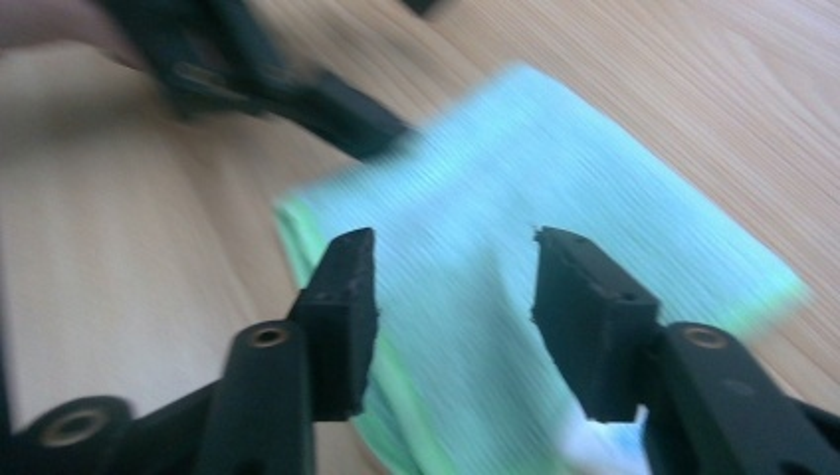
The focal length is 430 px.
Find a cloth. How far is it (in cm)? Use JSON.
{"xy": [516, 228], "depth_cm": 16.7}
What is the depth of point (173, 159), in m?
0.21
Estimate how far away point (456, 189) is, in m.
0.18
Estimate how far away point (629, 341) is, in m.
0.07
